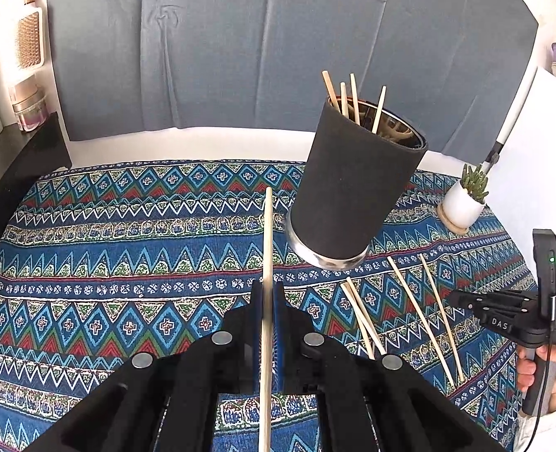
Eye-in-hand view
distance camera to the point at column 68, row 257: 22.1 cm
black holder in view: Y
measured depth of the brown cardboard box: not found
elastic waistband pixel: elastic waistband not visible
the point at column 347, row 251 z-depth: 27.9 cm
